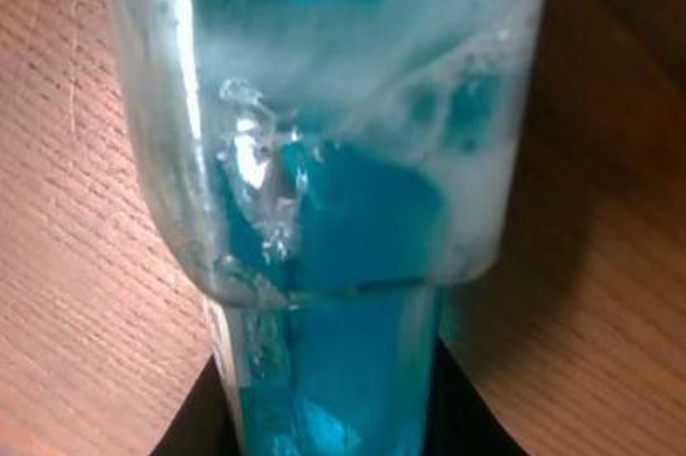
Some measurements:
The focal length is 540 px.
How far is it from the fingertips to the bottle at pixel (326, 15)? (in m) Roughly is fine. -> 0.07
